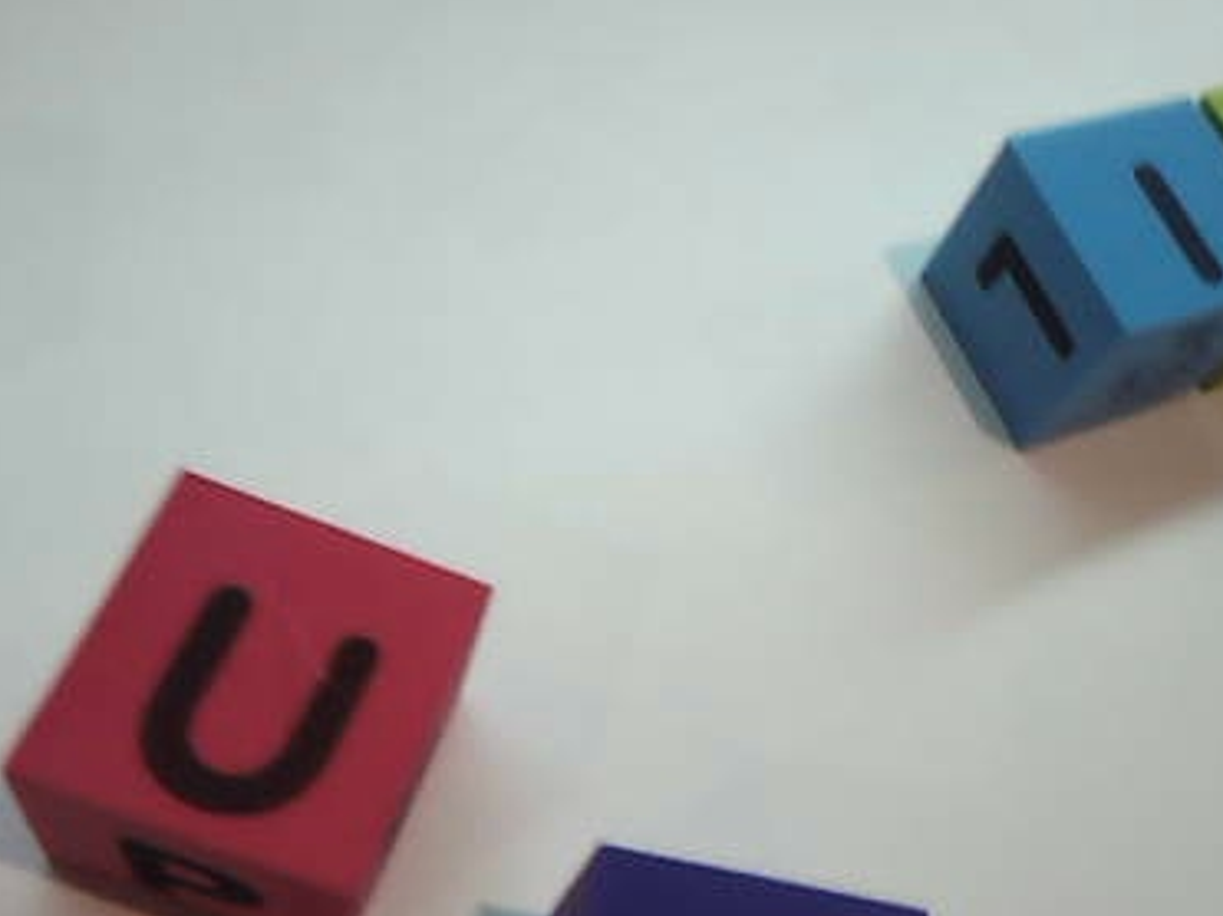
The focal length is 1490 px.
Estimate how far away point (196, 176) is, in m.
0.31
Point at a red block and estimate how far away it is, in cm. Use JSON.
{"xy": [219, 762], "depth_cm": 20.7}
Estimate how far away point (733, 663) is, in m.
0.29
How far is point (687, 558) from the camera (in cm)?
29.8
